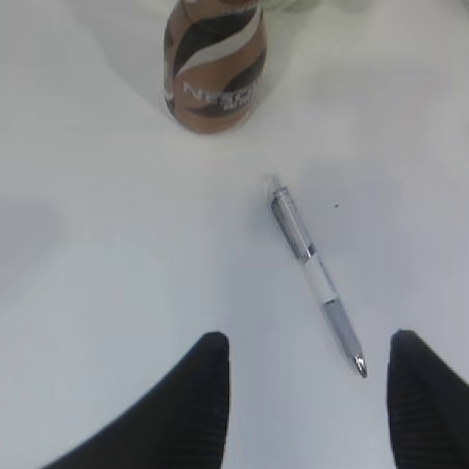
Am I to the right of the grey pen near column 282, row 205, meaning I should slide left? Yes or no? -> Yes.
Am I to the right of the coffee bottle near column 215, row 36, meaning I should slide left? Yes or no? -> Yes.
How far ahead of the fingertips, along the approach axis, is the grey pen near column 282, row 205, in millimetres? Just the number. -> 228
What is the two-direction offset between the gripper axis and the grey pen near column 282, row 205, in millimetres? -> left by 16 / down by 34
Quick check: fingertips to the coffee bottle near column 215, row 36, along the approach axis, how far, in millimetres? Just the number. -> 168
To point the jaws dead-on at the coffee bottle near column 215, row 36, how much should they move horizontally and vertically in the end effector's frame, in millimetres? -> left by 45 / up by 72
